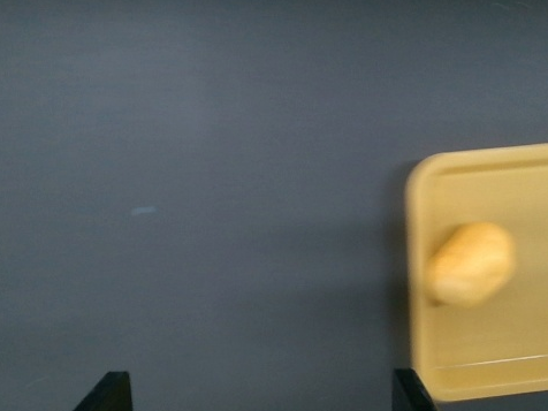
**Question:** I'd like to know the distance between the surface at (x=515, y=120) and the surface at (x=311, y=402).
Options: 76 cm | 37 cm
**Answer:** 37 cm

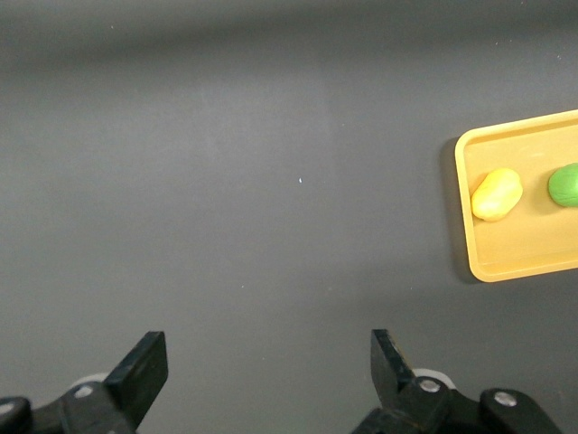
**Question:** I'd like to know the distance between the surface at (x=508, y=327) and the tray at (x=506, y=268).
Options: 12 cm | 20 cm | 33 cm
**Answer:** 12 cm

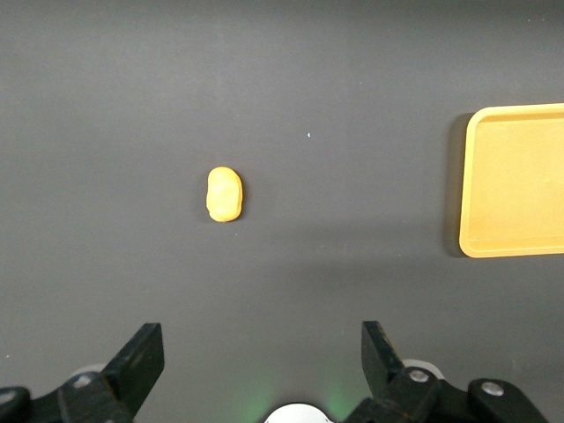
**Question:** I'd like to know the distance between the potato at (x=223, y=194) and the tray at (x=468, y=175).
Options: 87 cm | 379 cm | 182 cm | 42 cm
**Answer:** 42 cm

